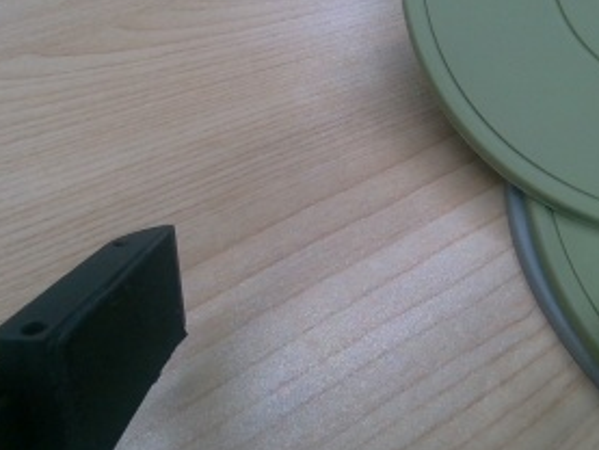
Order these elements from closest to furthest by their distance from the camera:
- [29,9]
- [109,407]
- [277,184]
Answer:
[109,407]
[277,184]
[29,9]

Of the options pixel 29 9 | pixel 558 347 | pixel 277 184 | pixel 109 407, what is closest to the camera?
pixel 109 407

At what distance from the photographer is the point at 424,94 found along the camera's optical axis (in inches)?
6.18

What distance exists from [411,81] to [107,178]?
103 mm

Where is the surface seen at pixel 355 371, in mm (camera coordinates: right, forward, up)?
(14, 113, -35)

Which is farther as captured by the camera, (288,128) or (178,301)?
(288,128)

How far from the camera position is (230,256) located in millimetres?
129

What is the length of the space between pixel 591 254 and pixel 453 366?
47mm

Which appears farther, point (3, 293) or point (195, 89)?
point (195, 89)

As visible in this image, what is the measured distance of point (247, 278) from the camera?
12.6cm

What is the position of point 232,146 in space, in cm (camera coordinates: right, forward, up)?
(-2.0, 14.8, 2.4)

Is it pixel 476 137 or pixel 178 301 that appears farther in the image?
pixel 476 137

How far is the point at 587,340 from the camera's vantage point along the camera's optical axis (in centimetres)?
10.7

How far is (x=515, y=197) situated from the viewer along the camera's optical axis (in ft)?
0.429

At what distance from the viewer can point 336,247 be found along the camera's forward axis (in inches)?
5.10

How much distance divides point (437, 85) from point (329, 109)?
0.039 m

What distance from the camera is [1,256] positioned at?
5.15 inches

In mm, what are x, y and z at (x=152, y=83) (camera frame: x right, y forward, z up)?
(-49, 161, 47)

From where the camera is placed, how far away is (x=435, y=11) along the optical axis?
0.131 meters

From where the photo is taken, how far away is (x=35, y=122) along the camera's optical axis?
6.04 inches

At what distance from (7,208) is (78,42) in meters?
0.069

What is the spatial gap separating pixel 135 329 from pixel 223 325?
0.046 meters
